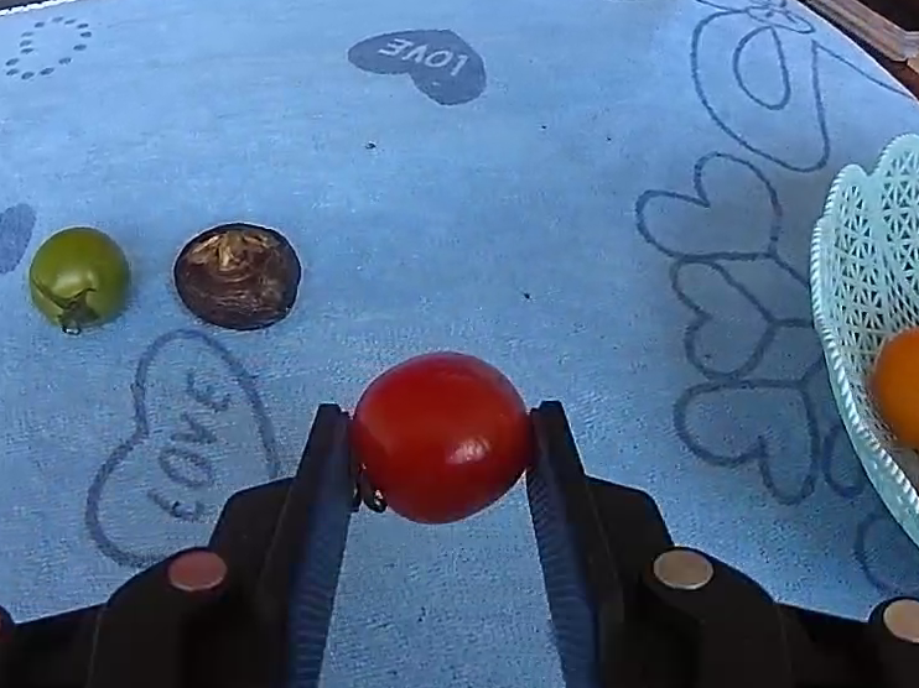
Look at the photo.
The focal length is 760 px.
Operator: With the gripper opened to 1.6 inches, will the red tomato @ column 444, row 428 fit between the fingers?
Robot: Yes
Operator: Could you tell me how far apart the red tomato @ column 444, row 428 and the green tomato @ column 78, row 277 really are?
Robot: About 6.3 inches
Operator: Say the depth of the red tomato @ column 444, row 428.
Robot: About 4.4 inches
Operator: What is the depth value of the green tomato @ column 78, row 277?
Robot: About 8.8 inches
